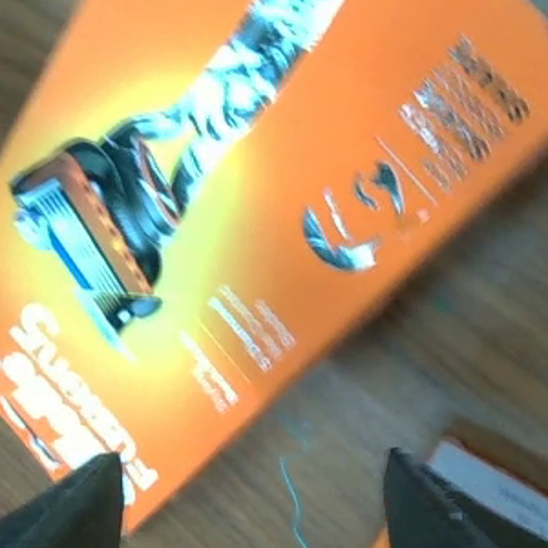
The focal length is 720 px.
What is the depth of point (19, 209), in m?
0.199
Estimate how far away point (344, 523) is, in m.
0.215
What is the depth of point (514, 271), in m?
0.169
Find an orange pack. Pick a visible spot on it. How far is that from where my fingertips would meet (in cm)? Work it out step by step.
Where the fingertips would meet: pixel (252, 465), depth ≈ 14.9 cm
Orange pack: pixel (271, 112), depth ≈ 15.8 cm
Ahead = object depth - fingertip depth = 15.8 - 14.9 = 0.9 cm
Right of the fingertips ≈ 0.4 cm
Down from the fingertips ≈ -7.7 cm
Distance = sqrt(ahead^2 + right^2 + down^2) = sqrt(0.9^2 + 0.4^2 + (-7.7)^2) = 7.8 cm
